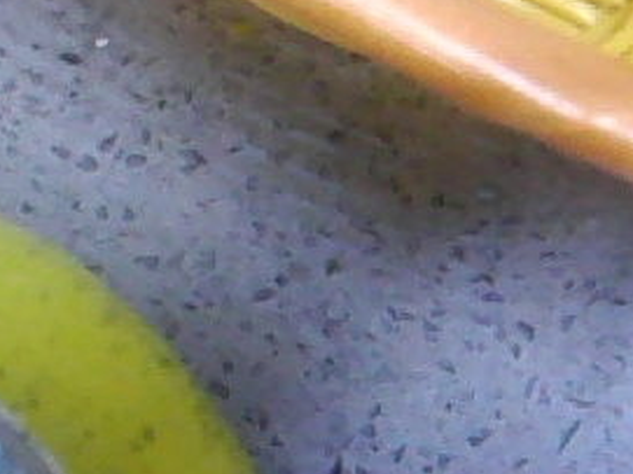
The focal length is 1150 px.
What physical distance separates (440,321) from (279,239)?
0.081 feet

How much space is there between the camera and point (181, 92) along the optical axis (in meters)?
0.169

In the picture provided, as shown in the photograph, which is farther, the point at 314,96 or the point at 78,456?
the point at 314,96

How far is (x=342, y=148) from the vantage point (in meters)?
0.169

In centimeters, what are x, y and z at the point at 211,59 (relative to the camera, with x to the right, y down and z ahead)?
(-1.6, -2.6, 17.2)

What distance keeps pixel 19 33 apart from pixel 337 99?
4.8cm

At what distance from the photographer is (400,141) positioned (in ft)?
0.561

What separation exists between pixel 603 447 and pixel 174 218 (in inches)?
2.55

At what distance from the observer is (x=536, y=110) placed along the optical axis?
10.7 centimetres

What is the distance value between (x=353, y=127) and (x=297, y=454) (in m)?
0.050

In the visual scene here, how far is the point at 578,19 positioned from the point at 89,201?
74 millimetres

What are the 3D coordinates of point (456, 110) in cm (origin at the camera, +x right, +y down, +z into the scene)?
(2.0, -1.8, 17.5)

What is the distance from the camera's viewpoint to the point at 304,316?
0.157 metres

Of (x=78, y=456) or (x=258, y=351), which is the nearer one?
(x=78, y=456)

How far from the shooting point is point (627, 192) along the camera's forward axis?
0.569ft

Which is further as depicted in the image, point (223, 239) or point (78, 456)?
point (223, 239)

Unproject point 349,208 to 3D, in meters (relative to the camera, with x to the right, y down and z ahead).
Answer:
(0.005, -0.004, 0.165)

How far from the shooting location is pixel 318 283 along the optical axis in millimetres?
159

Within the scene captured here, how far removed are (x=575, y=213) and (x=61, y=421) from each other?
9.5 cm

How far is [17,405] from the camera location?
0.099 m

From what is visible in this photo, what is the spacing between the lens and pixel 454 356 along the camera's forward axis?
0.158m
